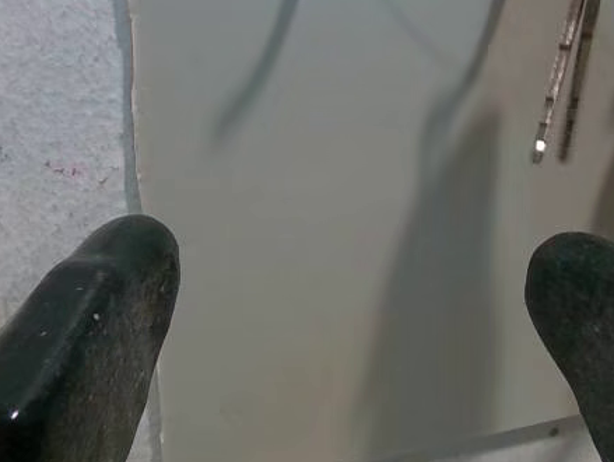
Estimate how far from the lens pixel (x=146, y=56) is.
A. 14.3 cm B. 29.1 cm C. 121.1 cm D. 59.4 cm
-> A.
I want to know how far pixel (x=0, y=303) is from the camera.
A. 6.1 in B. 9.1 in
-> A.
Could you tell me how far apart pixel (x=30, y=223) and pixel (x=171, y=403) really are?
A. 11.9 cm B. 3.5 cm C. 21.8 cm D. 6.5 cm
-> D.
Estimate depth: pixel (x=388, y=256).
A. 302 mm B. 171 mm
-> B.
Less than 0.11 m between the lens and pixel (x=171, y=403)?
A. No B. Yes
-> A.
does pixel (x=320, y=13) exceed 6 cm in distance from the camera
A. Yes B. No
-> A.
